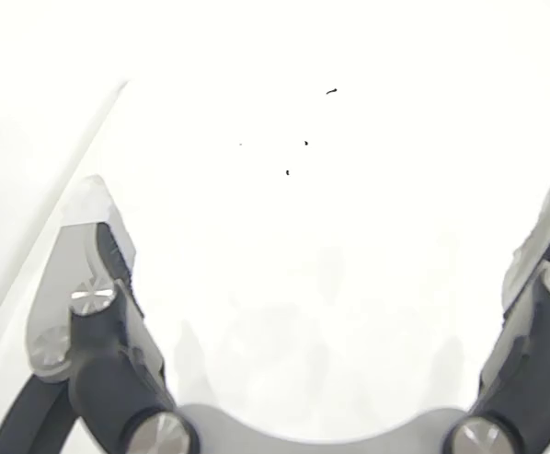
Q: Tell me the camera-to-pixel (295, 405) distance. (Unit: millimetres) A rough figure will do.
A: The camera is separated from pixel (295, 405) by 198 millimetres.
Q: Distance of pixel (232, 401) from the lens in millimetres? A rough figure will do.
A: In this image, the depth of pixel (232, 401) is roughly 198 millimetres.
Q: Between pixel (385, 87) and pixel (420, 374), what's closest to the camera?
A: Of pixel (420, 374) and pixel (385, 87), the one nearer the lens is pixel (420, 374).
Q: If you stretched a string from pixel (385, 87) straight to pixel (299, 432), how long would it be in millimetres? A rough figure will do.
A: Straight-line distance, pixel (385, 87) to pixel (299, 432): 202 millimetres.
